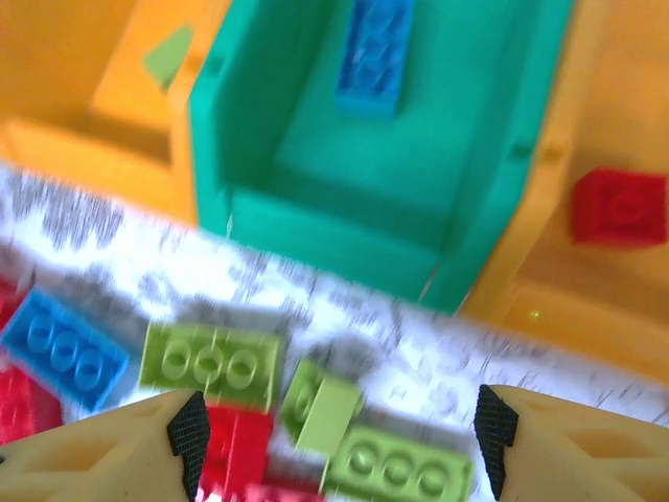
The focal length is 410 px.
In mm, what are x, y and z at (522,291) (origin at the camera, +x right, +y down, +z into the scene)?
(71, 16, 156)

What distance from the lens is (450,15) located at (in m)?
0.23

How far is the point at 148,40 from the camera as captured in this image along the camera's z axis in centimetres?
24.4

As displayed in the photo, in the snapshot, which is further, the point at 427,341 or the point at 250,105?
the point at 427,341

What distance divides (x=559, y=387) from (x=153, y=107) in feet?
0.86

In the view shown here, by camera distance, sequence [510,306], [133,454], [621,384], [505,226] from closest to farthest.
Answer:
[133,454]
[505,226]
[510,306]
[621,384]

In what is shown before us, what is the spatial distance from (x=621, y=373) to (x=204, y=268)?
21.4 cm

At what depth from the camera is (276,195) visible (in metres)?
0.22

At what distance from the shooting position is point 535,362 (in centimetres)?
19.6

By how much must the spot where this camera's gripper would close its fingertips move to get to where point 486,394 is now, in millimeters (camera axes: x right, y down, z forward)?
(31, -4, -4)

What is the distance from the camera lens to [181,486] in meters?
0.08

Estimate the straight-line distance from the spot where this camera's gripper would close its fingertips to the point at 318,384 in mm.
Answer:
89

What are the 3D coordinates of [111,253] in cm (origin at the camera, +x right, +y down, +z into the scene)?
(-12.6, 0.2, 22.5)

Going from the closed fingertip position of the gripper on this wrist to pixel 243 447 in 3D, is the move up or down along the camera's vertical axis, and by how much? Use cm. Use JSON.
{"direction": "down", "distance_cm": 4.8}

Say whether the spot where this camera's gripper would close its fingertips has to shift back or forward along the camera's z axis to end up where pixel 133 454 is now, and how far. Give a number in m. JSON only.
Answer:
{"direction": "back", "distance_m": 0.030}

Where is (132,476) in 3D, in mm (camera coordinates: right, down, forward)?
(-31, 34, 62)

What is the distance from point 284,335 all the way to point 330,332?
0.93 inches

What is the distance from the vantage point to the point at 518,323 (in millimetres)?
165

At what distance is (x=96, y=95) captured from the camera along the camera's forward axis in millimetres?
239

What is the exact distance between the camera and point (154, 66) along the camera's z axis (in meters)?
0.20

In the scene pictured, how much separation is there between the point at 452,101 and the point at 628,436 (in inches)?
7.44

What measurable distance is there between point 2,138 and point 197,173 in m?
0.10

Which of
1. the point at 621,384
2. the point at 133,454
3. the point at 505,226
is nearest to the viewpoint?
the point at 133,454

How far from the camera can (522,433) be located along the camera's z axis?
73 mm

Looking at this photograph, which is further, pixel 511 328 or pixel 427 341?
pixel 427 341

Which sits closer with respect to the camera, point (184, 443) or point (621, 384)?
point (184, 443)

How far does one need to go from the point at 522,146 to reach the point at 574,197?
3.38 inches
